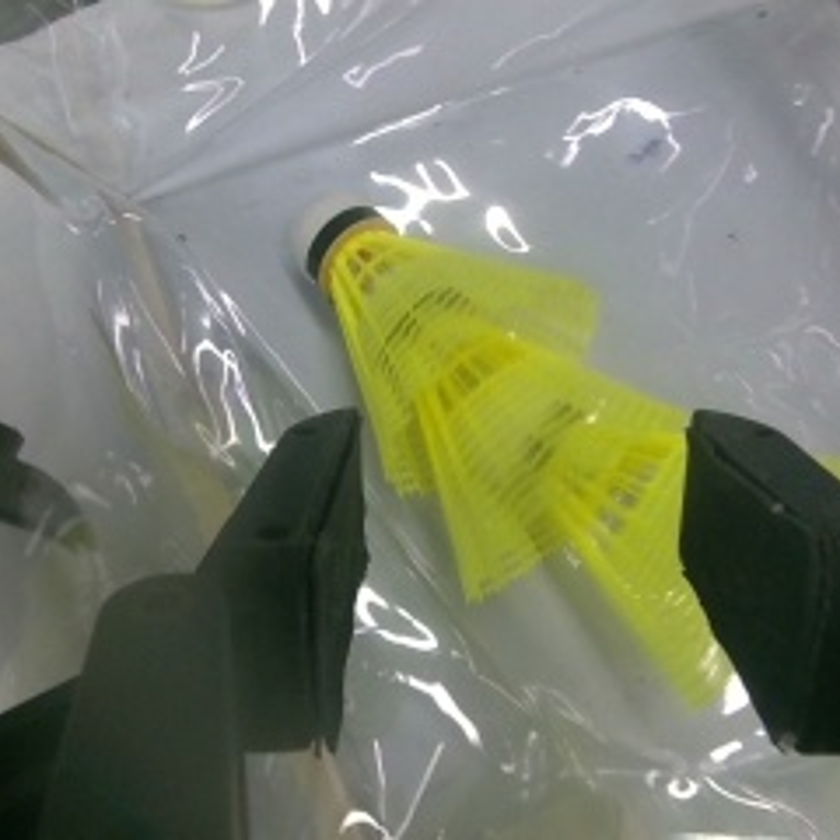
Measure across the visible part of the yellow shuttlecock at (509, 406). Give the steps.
Real span ≈ 14.8 cm
Endpoints: (390, 228), (707, 703)
Span in the image = √((707 - 390)² + (703 - 228)²) = 571 px
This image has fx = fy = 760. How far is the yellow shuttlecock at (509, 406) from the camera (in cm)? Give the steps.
Distance from the camera = focal length × real span / span in the image = 760 × 14.8 / 571 = 19.7 cm
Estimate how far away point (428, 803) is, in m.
0.189
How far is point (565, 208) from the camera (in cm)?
22.7
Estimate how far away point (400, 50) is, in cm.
23.8
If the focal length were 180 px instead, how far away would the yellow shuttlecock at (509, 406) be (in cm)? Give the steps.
Distance from the camera = focal length × real span / span in the image = 180 × 14.8 / 571 = 4.7 cm
